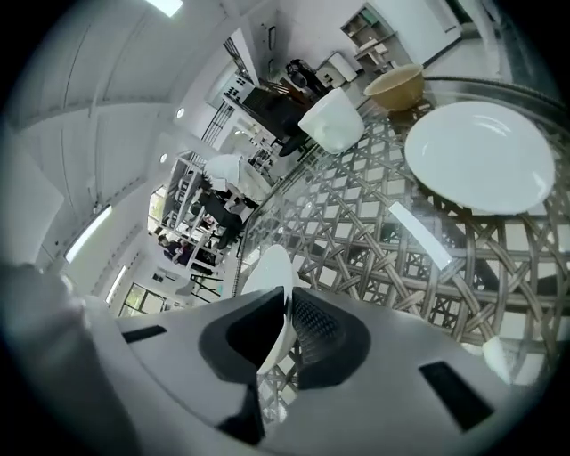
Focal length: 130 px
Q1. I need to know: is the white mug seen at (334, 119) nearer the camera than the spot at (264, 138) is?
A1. yes

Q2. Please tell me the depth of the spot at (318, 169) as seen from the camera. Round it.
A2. Looks like 28 centimetres.

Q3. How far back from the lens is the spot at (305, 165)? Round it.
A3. 34 centimetres from the camera.

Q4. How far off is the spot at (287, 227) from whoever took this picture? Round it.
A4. Estimated at 27 centimetres.

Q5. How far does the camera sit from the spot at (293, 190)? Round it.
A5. 33 centimetres from the camera.

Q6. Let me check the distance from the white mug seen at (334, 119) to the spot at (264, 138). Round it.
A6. 486 centimetres or so.

